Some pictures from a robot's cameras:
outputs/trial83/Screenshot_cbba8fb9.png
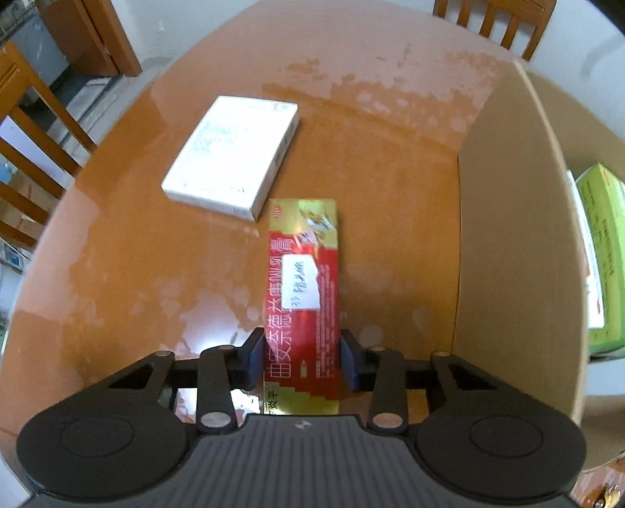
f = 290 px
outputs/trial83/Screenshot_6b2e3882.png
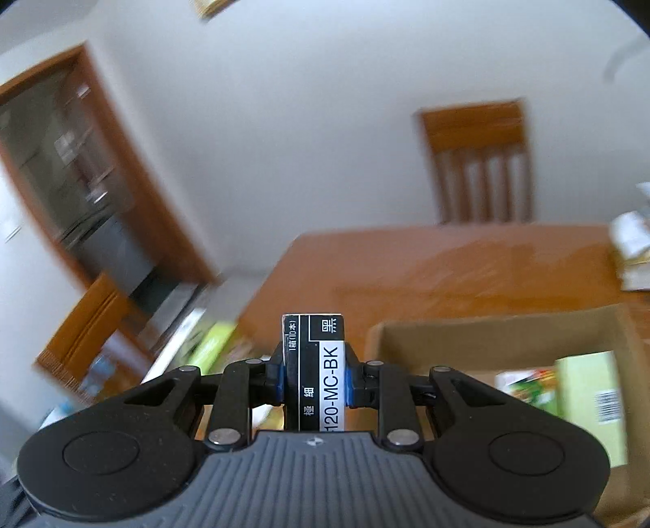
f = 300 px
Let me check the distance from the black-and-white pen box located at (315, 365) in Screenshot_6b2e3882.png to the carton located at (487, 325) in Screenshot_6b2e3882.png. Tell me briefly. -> 21.7 centimeters or so.
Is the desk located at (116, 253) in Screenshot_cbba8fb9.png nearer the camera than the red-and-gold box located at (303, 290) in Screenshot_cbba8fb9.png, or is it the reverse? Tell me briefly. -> Closer: the red-and-gold box
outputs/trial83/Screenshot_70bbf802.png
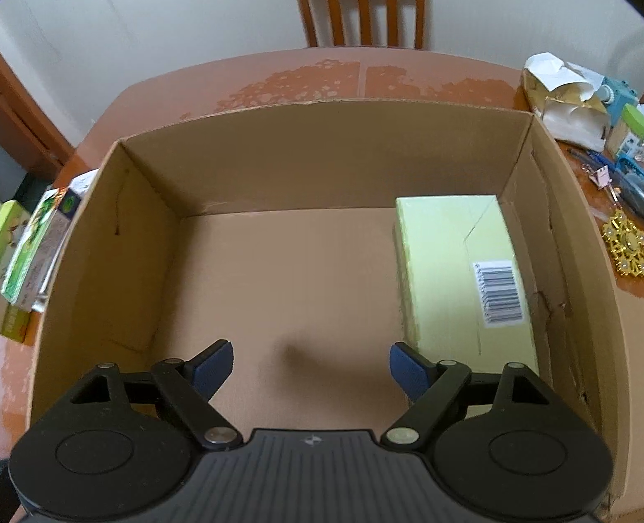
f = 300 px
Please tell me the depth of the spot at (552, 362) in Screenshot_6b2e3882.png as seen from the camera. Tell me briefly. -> Roughly 26.0 centimeters.
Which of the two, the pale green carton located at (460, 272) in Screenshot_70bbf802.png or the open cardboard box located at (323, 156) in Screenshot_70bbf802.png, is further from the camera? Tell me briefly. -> The open cardboard box sits farther back.
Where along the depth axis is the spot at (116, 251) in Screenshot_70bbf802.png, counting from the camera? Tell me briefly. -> Roughly 16.7 centimeters.
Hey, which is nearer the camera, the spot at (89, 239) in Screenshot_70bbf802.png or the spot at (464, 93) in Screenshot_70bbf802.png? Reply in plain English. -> The spot at (89, 239) in Screenshot_70bbf802.png, by the look of it.
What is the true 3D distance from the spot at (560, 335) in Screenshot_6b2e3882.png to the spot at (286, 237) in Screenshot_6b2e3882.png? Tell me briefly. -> Estimated: 144.6 centimeters.
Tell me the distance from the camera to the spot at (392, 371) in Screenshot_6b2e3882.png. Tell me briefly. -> 9.2 centimeters.
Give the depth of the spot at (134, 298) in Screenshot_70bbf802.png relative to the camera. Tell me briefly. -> Looks like 18.2 centimeters.
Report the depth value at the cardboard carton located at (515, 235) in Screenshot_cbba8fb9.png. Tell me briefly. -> Maybe 11.9 centimeters.
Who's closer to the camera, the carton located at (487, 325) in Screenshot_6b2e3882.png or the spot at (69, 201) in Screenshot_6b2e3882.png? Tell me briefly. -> The carton located at (487, 325) in Screenshot_6b2e3882.png is closer.
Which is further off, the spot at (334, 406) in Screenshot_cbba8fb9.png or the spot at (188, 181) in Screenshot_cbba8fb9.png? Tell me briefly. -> The spot at (188, 181) in Screenshot_cbba8fb9.png is more distant.
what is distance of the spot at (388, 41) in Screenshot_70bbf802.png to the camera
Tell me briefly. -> 75.8 centimeters, roughly.
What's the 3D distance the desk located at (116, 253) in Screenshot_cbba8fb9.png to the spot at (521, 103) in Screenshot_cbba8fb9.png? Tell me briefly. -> It comes to 29.0 centimeters.
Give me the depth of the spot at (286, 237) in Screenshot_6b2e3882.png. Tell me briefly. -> It's 159.2 centimeters away.
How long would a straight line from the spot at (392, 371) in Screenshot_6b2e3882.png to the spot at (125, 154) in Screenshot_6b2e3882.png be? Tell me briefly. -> About 206.3 centimeters.
